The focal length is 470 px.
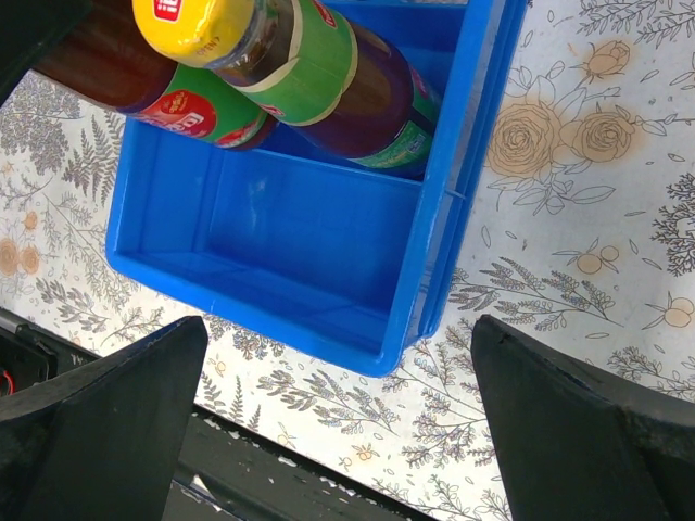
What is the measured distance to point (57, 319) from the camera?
0.445 metres

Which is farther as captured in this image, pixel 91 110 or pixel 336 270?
pixel 91 110

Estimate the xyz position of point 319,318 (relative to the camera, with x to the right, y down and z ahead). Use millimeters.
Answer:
(-15, 31, 251)

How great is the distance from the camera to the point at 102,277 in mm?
415

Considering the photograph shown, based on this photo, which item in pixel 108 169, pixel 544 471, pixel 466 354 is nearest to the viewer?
pixel 544 471

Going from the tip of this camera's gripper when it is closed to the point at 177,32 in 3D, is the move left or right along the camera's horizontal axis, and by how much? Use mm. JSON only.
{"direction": "left", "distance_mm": 38}

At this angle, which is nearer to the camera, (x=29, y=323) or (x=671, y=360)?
(x=671, y=360)

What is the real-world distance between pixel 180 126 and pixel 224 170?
0.142 metres

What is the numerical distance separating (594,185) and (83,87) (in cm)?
24.2

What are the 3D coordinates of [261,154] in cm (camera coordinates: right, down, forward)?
(-6.2, -7.5, 33.4)

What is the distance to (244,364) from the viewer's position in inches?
13.77

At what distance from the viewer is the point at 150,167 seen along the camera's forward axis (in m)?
0.290

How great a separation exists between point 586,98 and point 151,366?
0.249 metres

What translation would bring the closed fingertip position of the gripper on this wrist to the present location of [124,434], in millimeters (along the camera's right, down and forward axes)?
(-42, 15, -56)

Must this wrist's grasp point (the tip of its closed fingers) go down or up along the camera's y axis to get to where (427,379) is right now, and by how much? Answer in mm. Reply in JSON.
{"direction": "down", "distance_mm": 53}

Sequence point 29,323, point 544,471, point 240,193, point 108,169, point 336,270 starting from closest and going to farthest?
point 544,471 → point 336,270 → point 240,193 → point 108,169 → point 29,323

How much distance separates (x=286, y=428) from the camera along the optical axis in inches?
13.20

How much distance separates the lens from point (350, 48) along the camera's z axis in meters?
0.158

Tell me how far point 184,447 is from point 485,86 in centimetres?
34.5

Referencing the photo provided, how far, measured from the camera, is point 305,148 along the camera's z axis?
0.319 m

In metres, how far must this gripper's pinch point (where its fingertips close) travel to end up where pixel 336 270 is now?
0.164

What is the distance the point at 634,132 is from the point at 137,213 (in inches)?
11.21

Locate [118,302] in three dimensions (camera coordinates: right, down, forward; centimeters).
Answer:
(-20.1, 3.7, 40.7)

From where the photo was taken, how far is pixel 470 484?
28.0 centimetres

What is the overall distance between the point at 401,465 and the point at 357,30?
0.251 meters

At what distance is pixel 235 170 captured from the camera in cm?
34.5

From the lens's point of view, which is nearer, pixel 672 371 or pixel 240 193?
pixel 672 371
